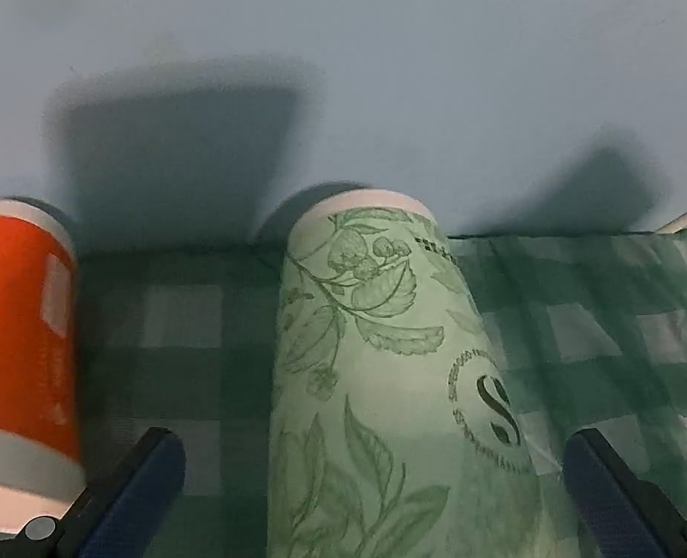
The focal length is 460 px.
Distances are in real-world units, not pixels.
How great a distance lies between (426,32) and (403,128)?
0.04 metres

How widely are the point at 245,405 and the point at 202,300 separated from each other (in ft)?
0.16

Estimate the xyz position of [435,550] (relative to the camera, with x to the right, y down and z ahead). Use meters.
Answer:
(0.017, 0.053, 0.077)

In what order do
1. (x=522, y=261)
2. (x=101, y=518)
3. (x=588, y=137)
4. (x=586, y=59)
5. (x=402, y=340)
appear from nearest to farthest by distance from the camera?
(x=101, y=518)
(x=402, y=340)
(x=586, y=59)
(x=588, y=137)
(x=522, y=261)

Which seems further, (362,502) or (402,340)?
(402,340)

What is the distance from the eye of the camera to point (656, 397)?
0.596 ft

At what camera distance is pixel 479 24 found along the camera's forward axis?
0.12 meters

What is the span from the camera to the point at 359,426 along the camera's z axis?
0.10 meters

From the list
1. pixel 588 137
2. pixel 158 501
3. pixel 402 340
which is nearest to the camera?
pixel 158 501

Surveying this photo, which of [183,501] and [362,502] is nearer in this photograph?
[362,502]

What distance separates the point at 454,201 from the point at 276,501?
0.494 feet

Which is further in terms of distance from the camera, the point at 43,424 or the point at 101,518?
the point at 43,424

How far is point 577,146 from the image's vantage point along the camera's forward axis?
0.578 ft

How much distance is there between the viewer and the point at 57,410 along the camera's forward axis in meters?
0.12

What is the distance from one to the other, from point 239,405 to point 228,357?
0.81 inches

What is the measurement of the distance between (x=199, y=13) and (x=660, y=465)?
10.09 inches

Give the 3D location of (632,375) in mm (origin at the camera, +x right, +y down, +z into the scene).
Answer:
(141, 46, 188)

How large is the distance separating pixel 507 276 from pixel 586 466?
13.2 cm

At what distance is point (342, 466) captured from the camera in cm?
9.3

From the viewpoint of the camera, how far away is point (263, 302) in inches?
7.56

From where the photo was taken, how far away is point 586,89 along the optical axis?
0.15 metres

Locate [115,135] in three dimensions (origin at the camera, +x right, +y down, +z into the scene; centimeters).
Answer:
(-8.1, -5.1, 14.2)

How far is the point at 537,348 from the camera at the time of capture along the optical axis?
19.2cm
